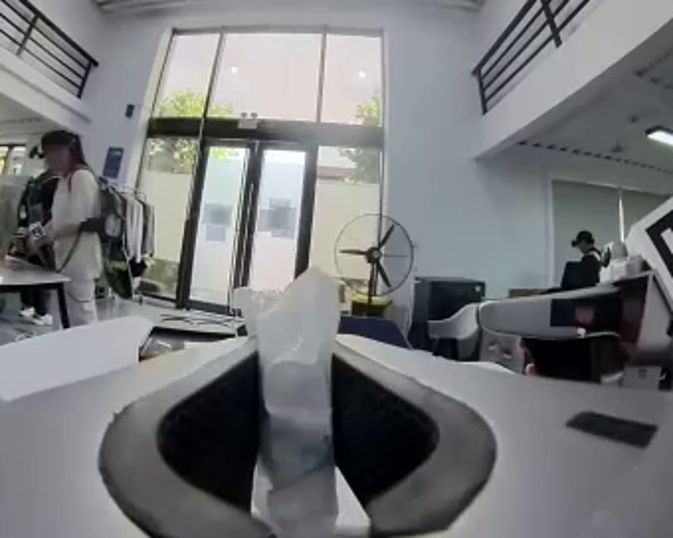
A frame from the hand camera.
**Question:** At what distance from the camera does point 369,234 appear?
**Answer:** around 12.5 ft

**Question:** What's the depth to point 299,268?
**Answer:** around 12.6 ft

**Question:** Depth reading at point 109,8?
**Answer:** around 9.1 ft

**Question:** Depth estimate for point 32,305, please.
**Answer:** around 6.5 ft

